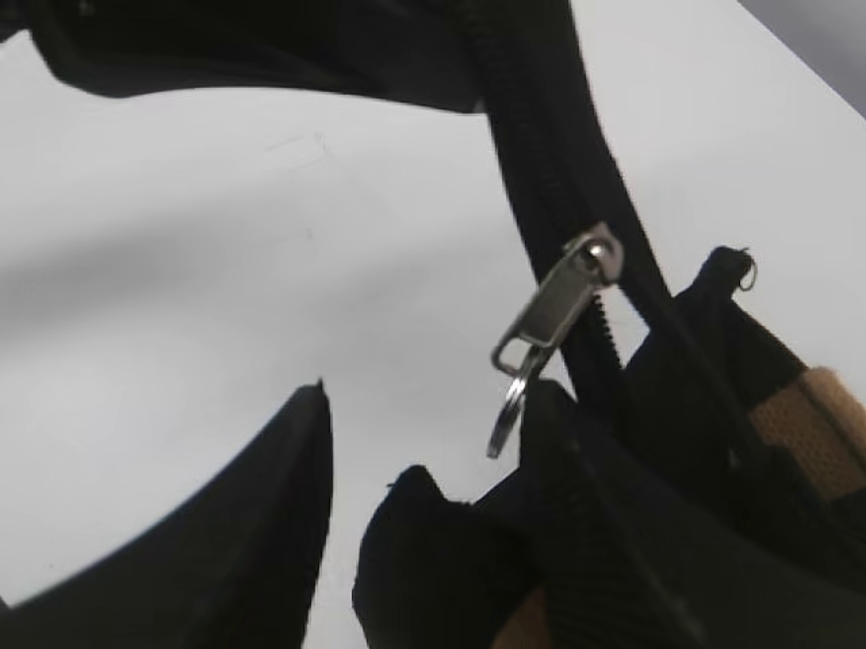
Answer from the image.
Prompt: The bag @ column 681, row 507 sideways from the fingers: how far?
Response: right by 0.029 m

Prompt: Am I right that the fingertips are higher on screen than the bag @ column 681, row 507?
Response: yes

